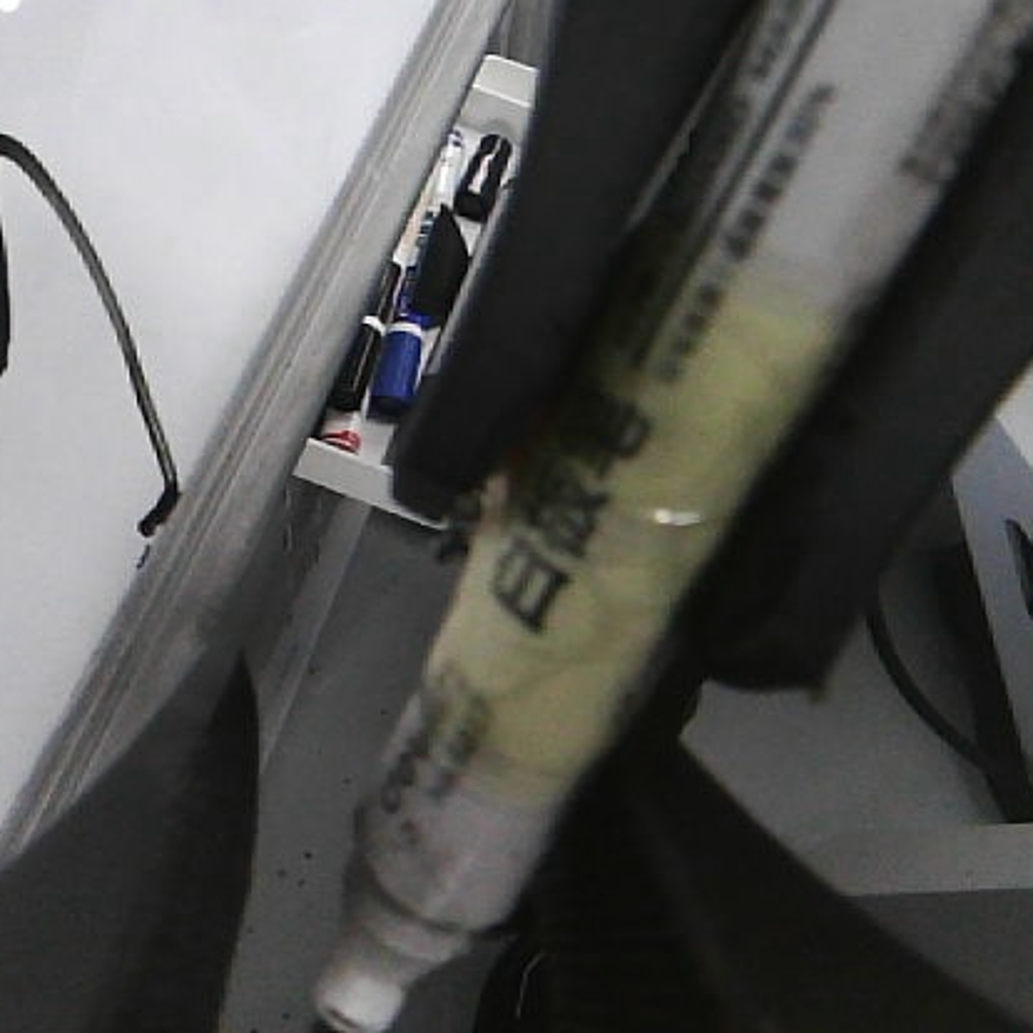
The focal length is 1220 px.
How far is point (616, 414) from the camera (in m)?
0.08
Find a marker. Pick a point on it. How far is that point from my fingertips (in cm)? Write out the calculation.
Where the fingertips would meet: at (398, 735), depth ~ 11.6 cm
Marker: at (894, 23), depth ~ 7.6 cm
Ahead = object depth - fingertip depth = 7.6 - 11.6 = -4.0 cm
Right of the fingertips ~ 3.1 cm
Down from the fingertips ~ -5.5 cm
Total distance = sqrt(ahead**2 + right**2 + down**2) = sqrt((-4.0)**2 + 3.1**2 + (-5.5)**2) = 7.5 cm
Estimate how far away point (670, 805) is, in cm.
8.4
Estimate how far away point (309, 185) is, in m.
0.29
